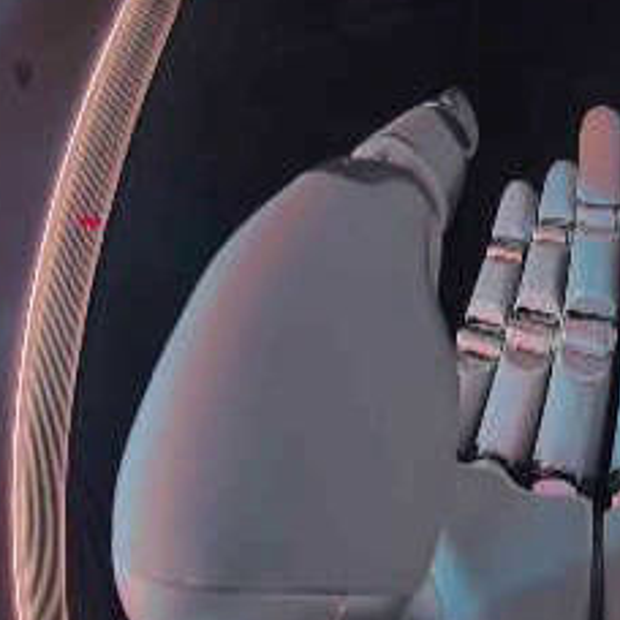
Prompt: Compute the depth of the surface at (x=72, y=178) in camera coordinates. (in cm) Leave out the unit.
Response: 116.9

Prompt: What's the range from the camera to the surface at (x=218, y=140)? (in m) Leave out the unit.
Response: 1.014

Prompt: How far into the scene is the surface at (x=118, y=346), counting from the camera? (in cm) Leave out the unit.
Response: 107.7

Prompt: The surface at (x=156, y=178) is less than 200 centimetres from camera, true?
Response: yep

